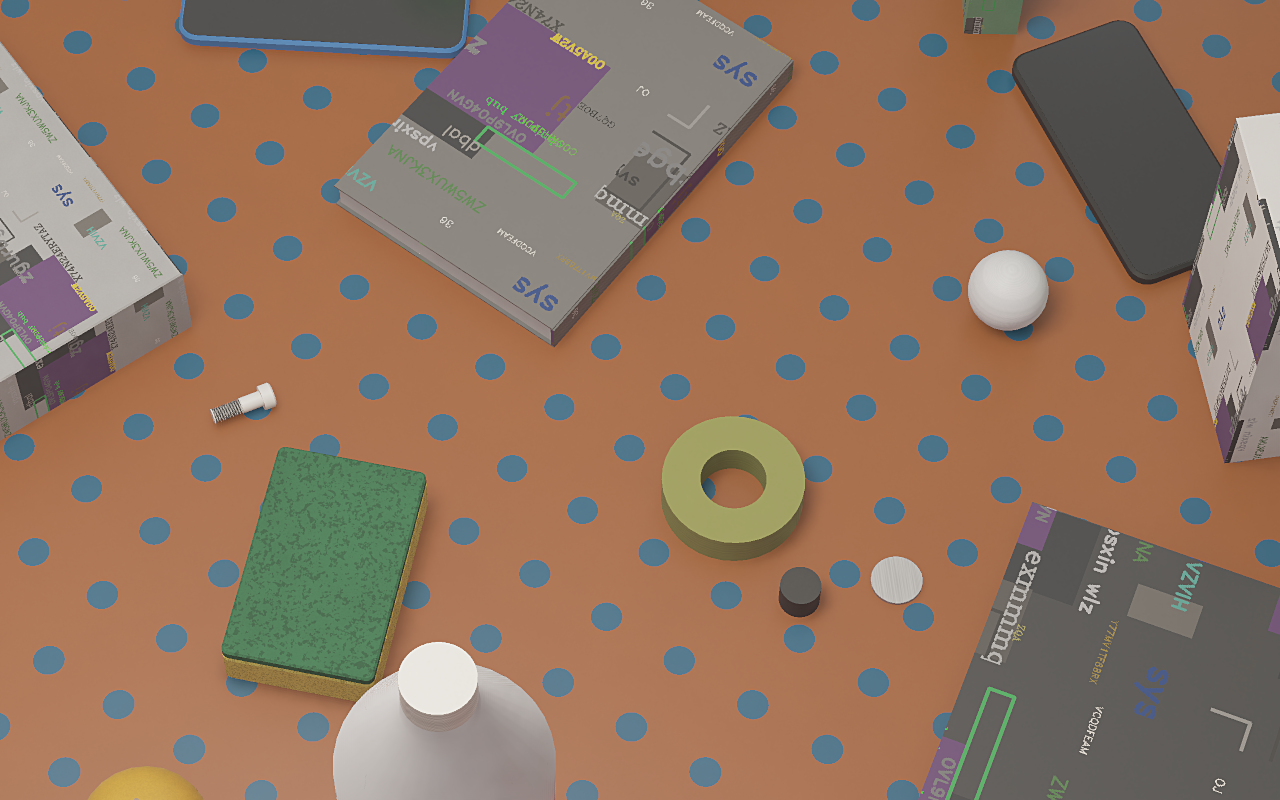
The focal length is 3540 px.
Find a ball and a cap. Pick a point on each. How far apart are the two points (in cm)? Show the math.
Ball: pixel (1008, 290), depth ≈ 173.7 cm
Cap: pixel (799, 592), depth ≈ 167.8 cm
Offset in the image plane ≈ 17.9 cm
Depth offset = 173.7 - 167.8 = 5.9 cm
Distance = √(offset in the image plane² + depth offset²) = √(17.9² + 5.9²) = 18.8 cm
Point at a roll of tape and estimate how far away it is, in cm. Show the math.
Location: (744, 454)
Opposite edges: (733, 416), (733, 560)
Size in pixels = 560 - 416 = 144 px
True size ≈ 7.3 cm
Depth = focal length · true size / size in pixels = 3540 · 7.3 / 144 = 179.5 cm
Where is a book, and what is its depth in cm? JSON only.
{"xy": [562, 147], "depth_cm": 179.7}
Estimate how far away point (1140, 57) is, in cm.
184.1
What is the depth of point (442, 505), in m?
1.72
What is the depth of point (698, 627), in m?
1.69
